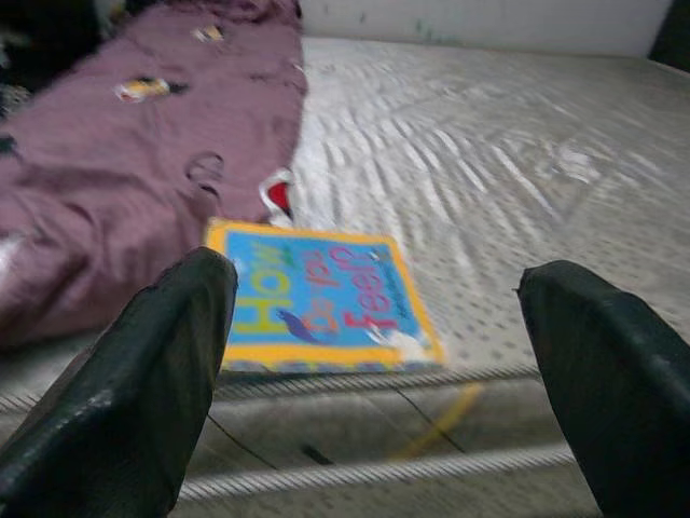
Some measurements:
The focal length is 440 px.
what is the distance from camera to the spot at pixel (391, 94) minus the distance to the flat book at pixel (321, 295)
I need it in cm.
Approximately 57.5cm.
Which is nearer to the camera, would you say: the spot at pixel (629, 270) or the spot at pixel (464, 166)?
The spot at pixel (629, 270).
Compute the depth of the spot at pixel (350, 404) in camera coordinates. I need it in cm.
Approximately 32.3cm.
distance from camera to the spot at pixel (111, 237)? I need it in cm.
Approximately 33.9cm.
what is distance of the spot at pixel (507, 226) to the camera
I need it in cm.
Approximately 53.6cm.
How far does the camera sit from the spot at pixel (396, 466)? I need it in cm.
Approximately 34.1cm.
